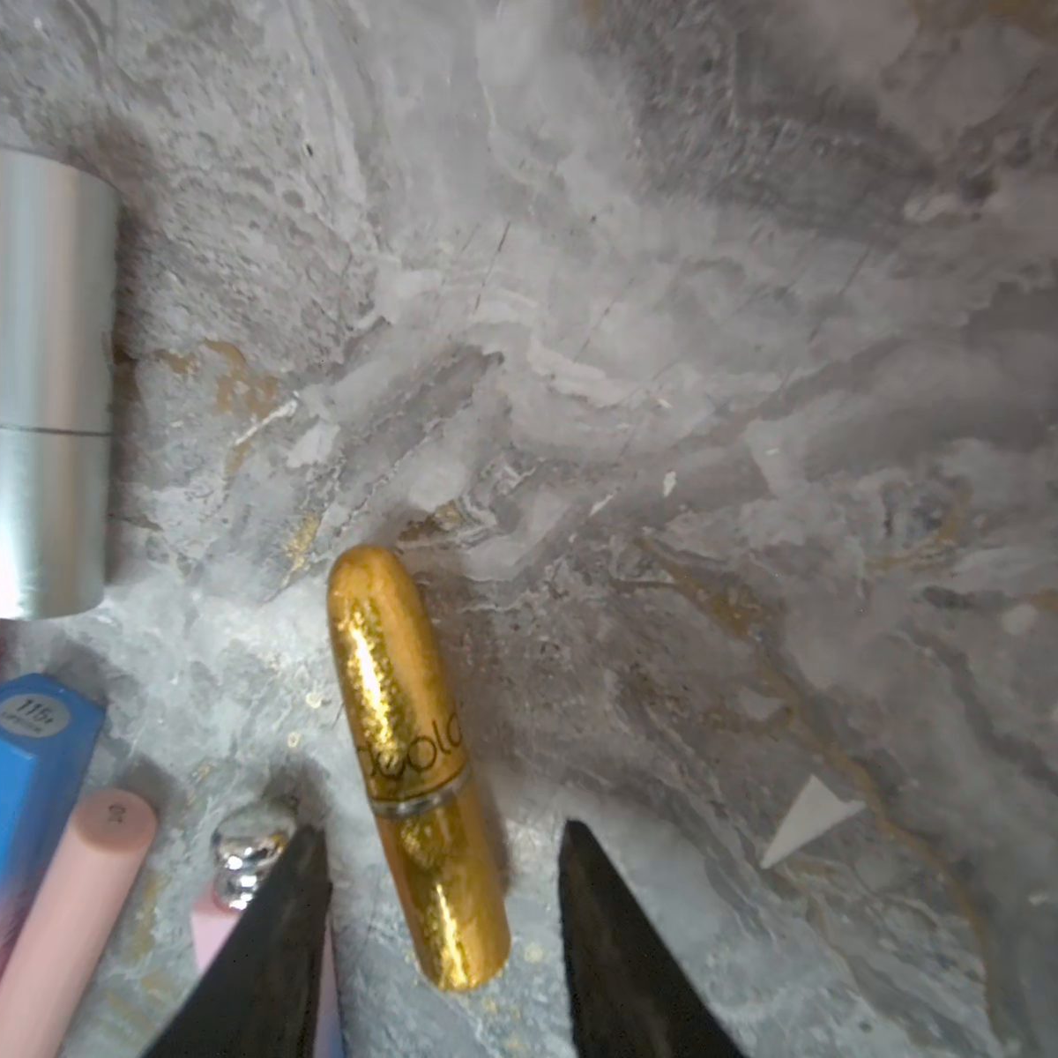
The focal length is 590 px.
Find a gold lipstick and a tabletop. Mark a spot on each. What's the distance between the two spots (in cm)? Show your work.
Gold lipstick: pixel (412, 760), depth ~ 9.6 cm
Tabletop: pixel (826, 368), depth ~ 9.6 cm
Offset across the image ~ 9.0 cm
Depth offset = 9.6 - 9.6 = 0.0 cm
Distance = sqrt(offset across the image**2 + depth offset**2) = sqrt(9.0**2 + 0.0**2) = 9.0 cm
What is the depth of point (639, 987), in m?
0.06
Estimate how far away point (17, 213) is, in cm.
9.7
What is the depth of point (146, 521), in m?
0.12
